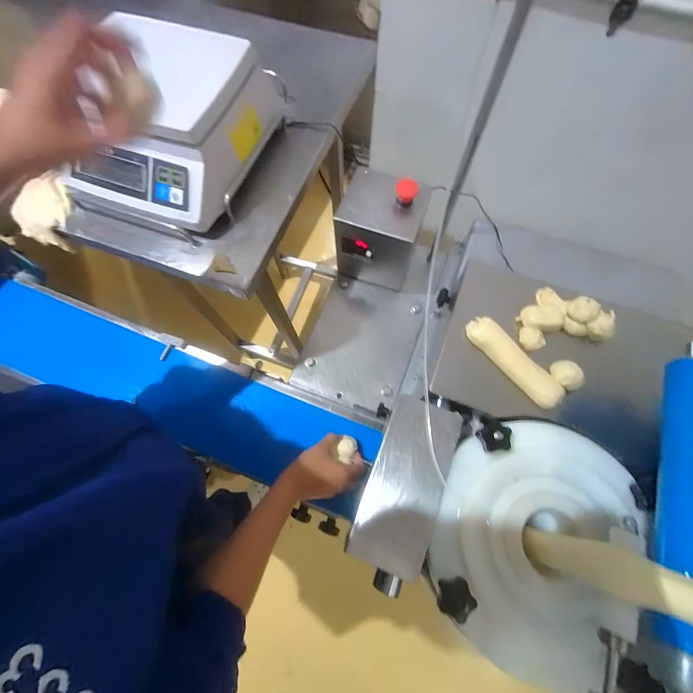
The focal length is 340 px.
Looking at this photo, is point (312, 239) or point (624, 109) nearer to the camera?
point (624, 109)

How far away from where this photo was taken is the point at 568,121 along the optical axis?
68.5cm

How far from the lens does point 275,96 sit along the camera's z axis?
0.56 meters

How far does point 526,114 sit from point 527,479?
2.302 feet

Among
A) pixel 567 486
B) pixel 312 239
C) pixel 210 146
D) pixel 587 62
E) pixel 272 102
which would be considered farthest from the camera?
pixel 312 239

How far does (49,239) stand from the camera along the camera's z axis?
1.802ft

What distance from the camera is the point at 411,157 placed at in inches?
44.92

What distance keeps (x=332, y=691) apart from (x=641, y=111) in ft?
7.52

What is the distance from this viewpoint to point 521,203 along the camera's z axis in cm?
75.8

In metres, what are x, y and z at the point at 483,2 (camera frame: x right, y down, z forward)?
(0.296, -0.744, 0.733)

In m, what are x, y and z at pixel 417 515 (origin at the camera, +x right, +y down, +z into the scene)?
(0.085, 0.205, 0.410)

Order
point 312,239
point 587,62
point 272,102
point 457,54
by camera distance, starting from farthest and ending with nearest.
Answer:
point 312,239
point 457,54
point 587,62
point 272,102

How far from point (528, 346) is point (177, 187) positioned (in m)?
0.54

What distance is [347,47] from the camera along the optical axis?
2.281ft

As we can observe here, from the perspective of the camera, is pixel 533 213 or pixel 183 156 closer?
pixel 183 156

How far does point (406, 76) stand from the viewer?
964 millimetres

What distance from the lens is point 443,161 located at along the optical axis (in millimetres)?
1098

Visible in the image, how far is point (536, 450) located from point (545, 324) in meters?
0.17

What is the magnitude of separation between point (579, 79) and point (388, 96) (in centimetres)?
55.2

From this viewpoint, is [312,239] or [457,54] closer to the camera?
[457,54]

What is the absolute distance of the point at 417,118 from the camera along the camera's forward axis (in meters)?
1.05

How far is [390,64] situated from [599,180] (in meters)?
0.65

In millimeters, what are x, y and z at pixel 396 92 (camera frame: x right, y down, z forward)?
(149, -761, 1017)
